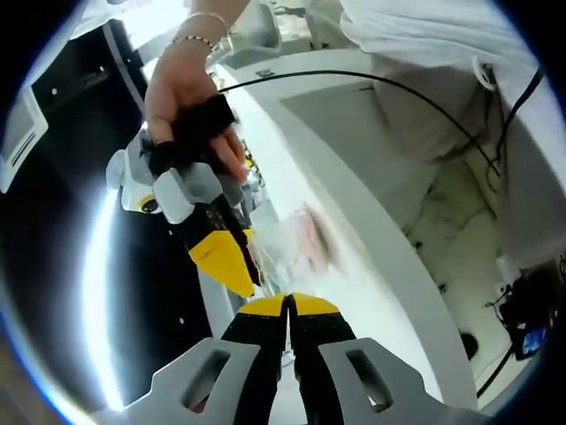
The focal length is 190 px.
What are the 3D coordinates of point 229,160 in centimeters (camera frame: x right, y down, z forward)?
(-4.9, -4.5, 15.0)

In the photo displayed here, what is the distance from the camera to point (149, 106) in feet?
0.363

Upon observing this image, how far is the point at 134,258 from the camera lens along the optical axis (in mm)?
2373

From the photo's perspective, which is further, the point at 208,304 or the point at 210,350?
the point at 208,304

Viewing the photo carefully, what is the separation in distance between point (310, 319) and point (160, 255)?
383.5 cm

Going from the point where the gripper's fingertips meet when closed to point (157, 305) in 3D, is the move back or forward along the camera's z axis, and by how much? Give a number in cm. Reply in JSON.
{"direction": "forward", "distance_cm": 221.5}

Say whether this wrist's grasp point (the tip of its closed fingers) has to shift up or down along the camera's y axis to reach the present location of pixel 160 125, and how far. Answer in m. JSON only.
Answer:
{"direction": "up", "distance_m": 0.122}

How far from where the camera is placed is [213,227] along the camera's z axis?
11.3 centimetres

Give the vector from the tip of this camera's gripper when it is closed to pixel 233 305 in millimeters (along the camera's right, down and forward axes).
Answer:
(-778, 1304, 2352)

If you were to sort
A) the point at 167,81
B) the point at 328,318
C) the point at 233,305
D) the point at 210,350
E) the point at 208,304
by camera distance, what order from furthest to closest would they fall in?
the point at 208,304, the point at 233,305, the point at 167,81, the point at 328,318, the point at 210,350

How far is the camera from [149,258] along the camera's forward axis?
2677 millimetres

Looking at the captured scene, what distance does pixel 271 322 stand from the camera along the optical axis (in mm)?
75

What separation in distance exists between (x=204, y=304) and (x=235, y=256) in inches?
147.75

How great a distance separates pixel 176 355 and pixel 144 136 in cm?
349.1

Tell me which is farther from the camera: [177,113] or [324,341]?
[177,113]

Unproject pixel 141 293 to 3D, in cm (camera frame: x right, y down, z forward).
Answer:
(-238.0, 130.2, 216.3)

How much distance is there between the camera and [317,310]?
0.281ft

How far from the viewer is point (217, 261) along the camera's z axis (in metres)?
0.114

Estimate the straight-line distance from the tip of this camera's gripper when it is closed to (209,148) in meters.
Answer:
0.122

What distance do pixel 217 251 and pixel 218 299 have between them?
11.502 feet

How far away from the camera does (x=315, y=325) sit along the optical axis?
0.073 meters

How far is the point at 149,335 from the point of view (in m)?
1.861

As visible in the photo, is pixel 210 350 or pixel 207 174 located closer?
pixel 210 350

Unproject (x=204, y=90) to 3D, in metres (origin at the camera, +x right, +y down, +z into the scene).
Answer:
(-0.069, -0.104, 0.122)

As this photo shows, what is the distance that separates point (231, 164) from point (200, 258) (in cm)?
8.3

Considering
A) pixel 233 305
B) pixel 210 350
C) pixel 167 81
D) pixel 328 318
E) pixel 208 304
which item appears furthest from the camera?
pixel 208 304

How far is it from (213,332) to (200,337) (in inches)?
11.26
